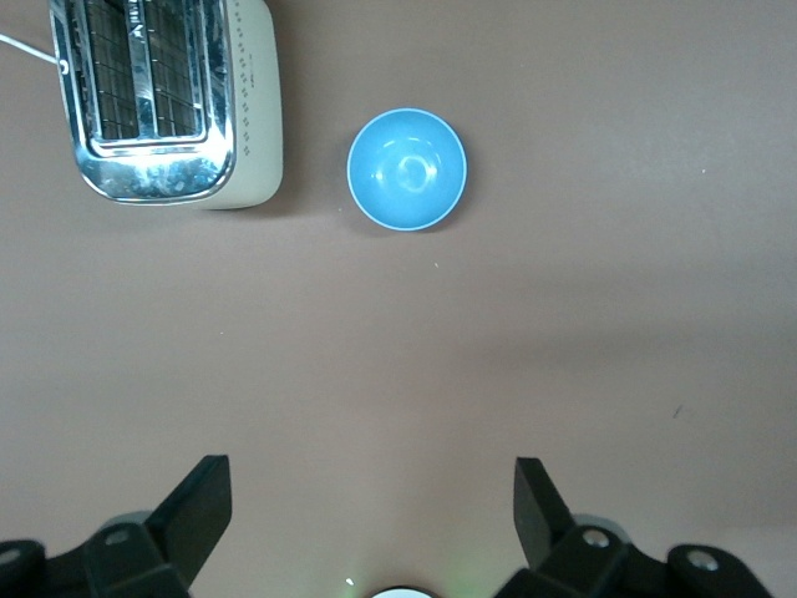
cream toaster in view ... Yes.
